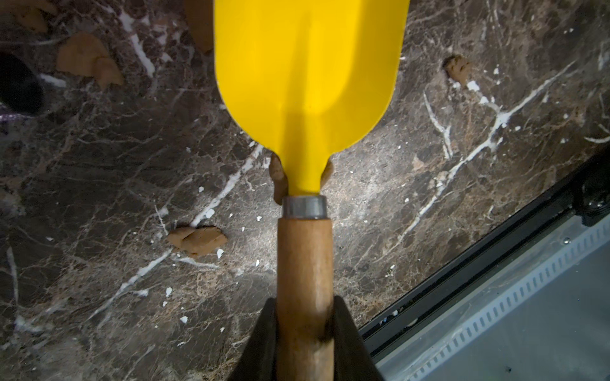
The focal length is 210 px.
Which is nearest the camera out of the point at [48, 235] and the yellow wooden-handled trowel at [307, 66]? Out of the point at [48, 235] and the yellow wooden-handled trowel at [307, 66], closest to the camera is the yellow wooden-handled trowel at [307, 66].
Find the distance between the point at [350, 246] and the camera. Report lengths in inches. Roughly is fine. The point at [350, 246] is at a depth of 9 in.
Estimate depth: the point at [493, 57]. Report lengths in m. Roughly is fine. Relative to the camera, the point at [493, 57] sits at a depth of 0.21 m.
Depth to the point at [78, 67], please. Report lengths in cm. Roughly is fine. From the lens, the point at [78, 67] is about 14 cm away.
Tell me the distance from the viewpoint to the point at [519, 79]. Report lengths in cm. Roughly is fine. The distance from the camera to the point at [519, 79] is 22 cm.
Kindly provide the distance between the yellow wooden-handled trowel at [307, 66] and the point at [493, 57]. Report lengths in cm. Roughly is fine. The distance of the yellow wooden-handled trowel at [307, 66] from the point at [493, 57] is about 23 cm.
